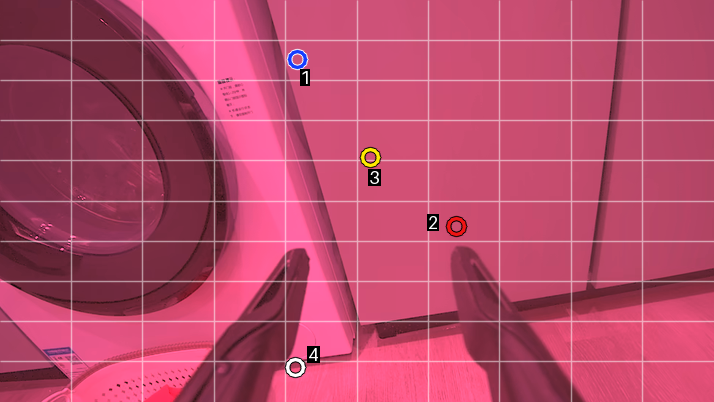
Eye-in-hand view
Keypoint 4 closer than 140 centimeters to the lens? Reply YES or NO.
YES
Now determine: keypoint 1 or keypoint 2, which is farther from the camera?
keypoint 2
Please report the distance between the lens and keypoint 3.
52.0 centimeters
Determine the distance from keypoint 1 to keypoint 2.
33.3 centimeters
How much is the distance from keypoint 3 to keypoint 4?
47.7 centimeters
